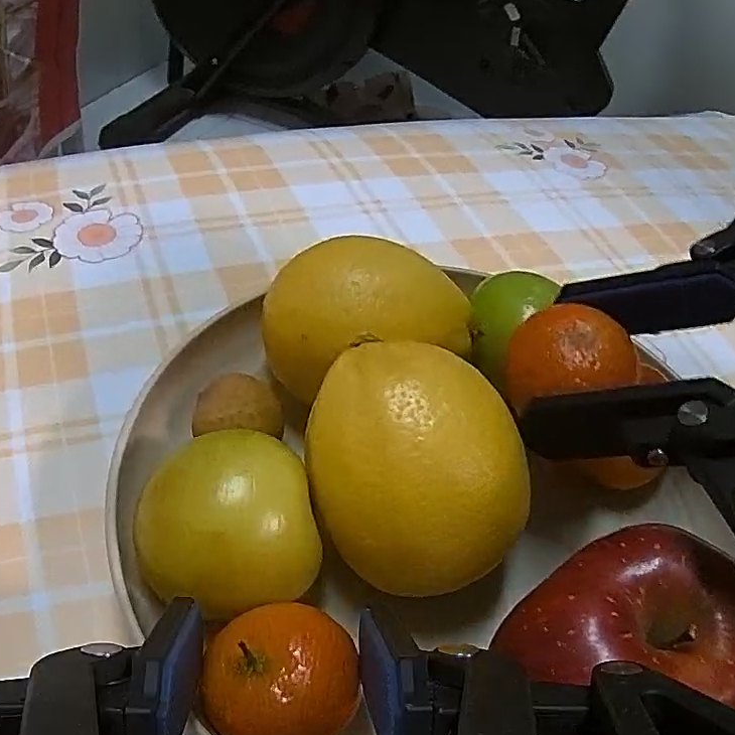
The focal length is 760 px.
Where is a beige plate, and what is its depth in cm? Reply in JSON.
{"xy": [130, 462], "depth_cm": 19.8}
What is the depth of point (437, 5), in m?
1.027
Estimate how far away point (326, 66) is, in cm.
120.3
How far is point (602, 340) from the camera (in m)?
0.184
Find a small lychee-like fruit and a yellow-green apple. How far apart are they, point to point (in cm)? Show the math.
Small lychee-like fruit: at (239, 407), depth: about 21.1 cm
Yellow-green apple: at (226, 522), depth: about 16.6 cm
Difference across the image: about 2.7 cm
Depth difference = 21.1 - 16.6 = 4.5 cm
Distance = sqrt(difference across the image^2 + depth difference^2) = sqrt(2.7^2 + 4.5^2) = 5.2 cm
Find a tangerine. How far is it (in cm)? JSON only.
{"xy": [280, 694], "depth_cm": 14.8}
